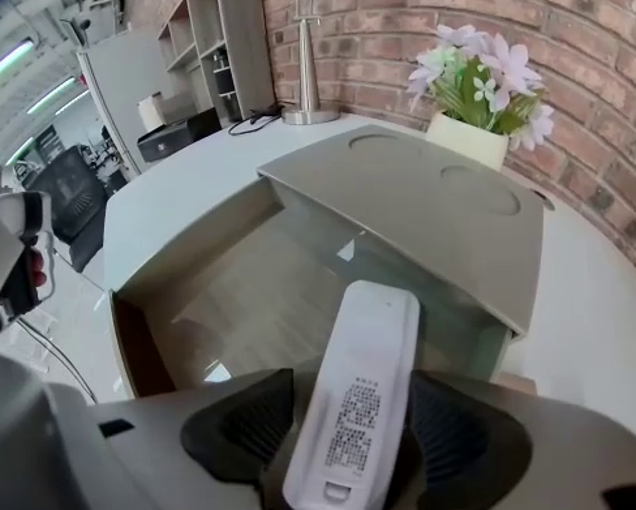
1. Point to a polished metal lamp.
312,114
2. What's the camera's distance to the open storage box @ 226,296 in m? Round it.
0.15
3. How far away from the viewer does pixel 460,195 sit in m? Round it.
0.14
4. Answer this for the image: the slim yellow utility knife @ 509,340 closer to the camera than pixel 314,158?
Not in frame.
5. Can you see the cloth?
No.
